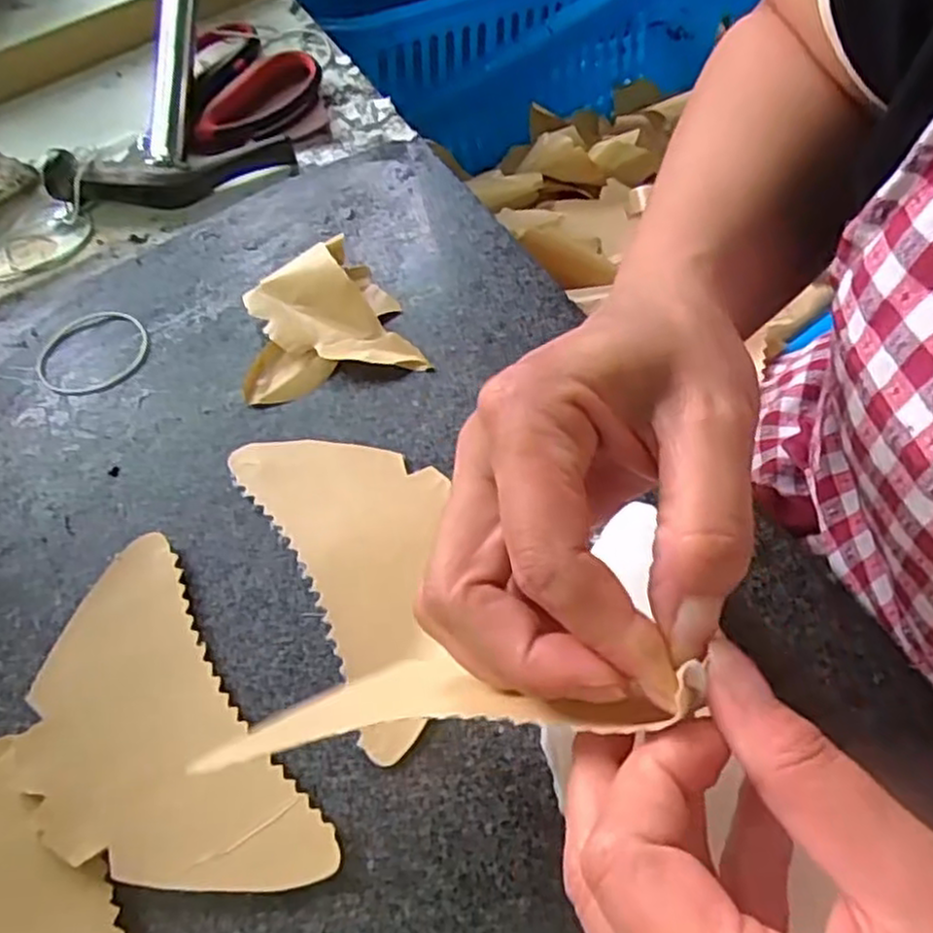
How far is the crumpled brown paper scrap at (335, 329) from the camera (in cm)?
36.8
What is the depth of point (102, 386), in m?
0.375
